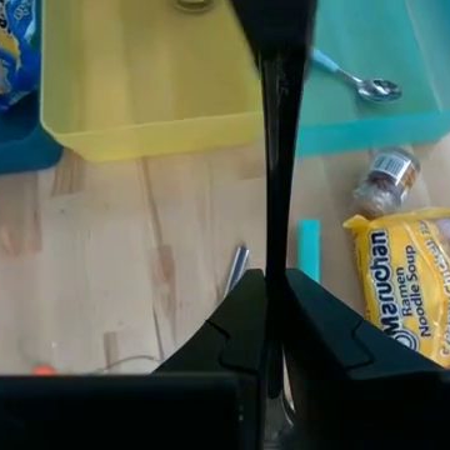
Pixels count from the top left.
Which half of the photo would you search to find the part of the teal tray at (444, 75), left or right?
Right.
Does the left side of the frame lie nearer to the yellow tray at (144, 86) than the right side does?
Yes.
Which side of the photo is the ramen on, left or right?
Right.
